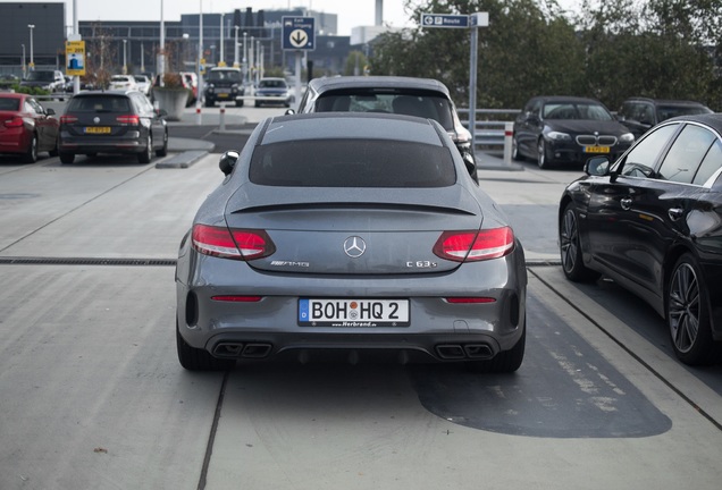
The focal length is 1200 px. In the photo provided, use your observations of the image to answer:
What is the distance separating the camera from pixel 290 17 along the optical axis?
32469 millimetres

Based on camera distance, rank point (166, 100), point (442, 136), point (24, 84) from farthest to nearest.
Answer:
point (24, 84) > point (166, 100) > point (442, 136)

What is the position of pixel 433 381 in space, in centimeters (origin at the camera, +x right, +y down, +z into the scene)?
(39, 75, 654)

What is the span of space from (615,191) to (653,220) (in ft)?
3.17

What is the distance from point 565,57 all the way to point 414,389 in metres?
27.6

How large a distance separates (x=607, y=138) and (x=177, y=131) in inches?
688

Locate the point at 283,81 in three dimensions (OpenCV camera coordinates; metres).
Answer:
(-3.92, -8.26, 60.25)

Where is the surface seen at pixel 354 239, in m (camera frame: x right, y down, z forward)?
(-0.03, -0.02, 5.68)

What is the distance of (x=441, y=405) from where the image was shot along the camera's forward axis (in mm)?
6004

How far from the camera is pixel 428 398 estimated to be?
6152 mm

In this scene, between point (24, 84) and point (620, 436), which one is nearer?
point (620, 436)

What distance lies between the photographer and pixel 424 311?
568 centimetres

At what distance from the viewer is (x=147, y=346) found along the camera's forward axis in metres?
7.22

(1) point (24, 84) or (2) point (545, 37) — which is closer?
(2) point (545, 37)

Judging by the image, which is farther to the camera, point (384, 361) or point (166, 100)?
point (166, 100)

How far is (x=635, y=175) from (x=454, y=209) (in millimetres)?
2904

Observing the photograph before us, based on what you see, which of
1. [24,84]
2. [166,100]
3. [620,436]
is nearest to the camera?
[620,436]

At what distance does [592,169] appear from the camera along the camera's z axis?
867cm

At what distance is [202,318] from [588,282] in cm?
477

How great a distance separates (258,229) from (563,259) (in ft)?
16.2

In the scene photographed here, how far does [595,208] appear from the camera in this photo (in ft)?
29.4

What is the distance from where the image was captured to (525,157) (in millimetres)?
26766

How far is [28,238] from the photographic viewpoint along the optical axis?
12055mm
